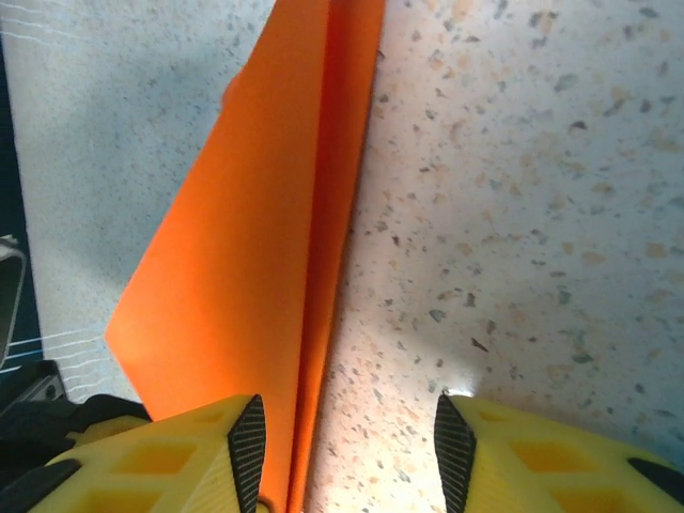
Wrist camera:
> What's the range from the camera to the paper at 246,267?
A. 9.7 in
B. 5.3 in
B
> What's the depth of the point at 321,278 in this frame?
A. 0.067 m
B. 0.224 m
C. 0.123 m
C
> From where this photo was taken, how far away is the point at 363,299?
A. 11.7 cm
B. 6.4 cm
A
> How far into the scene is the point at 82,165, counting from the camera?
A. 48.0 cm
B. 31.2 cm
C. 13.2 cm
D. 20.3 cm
B
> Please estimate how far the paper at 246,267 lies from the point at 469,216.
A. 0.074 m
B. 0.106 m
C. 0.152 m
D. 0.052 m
A
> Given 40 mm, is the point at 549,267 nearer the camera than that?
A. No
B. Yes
A
